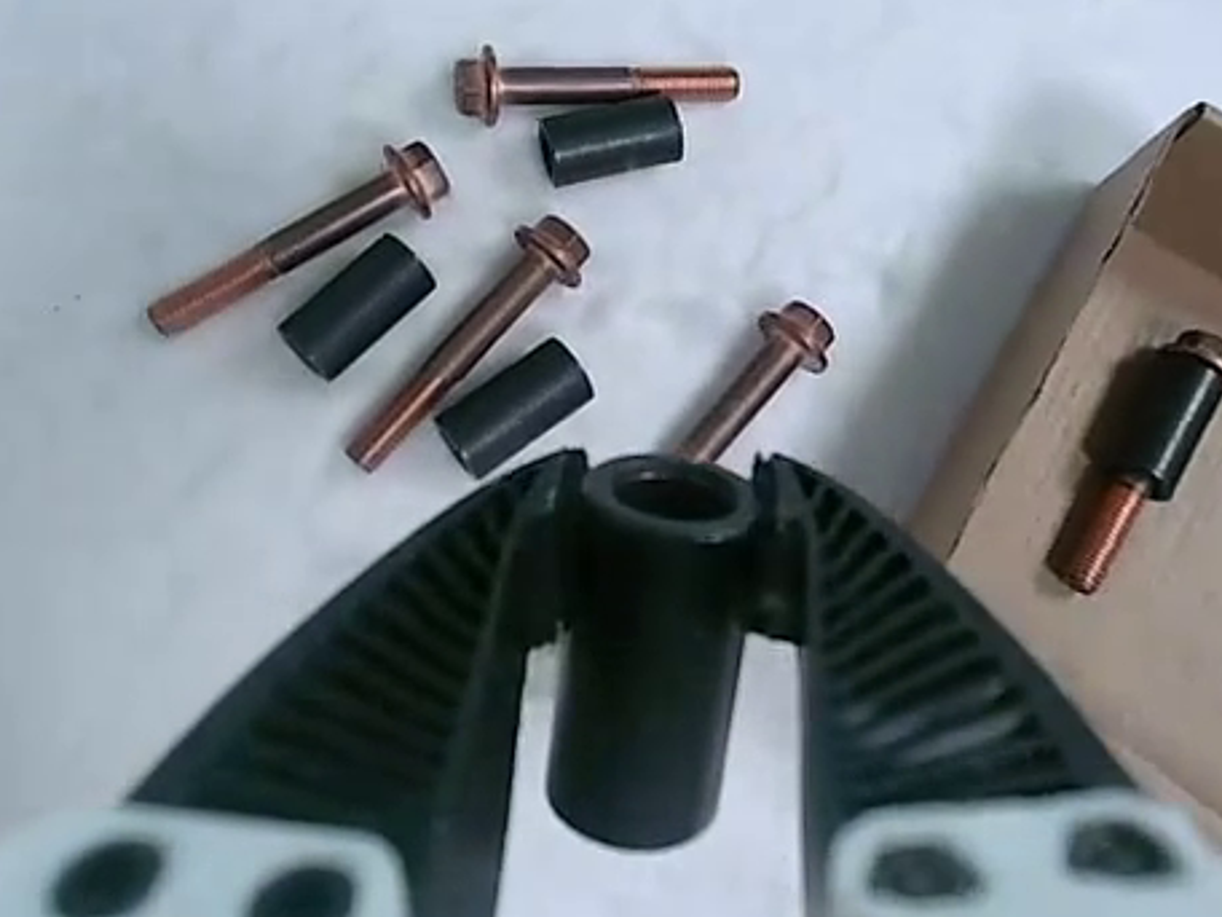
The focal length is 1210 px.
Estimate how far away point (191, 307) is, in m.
0.277
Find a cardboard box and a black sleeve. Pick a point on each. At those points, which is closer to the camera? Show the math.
Cardboard box: at (1038, 368), depth ≈ 27.2 cm
Black sleeve: at (649, 695), depth ≈ 12.2 cm
Depths: 12.2 < 27.2
Closer: black sleeve
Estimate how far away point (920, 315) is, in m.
0.320
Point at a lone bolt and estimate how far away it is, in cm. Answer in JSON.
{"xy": [759, 379], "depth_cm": 29.4}
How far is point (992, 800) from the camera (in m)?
0.083
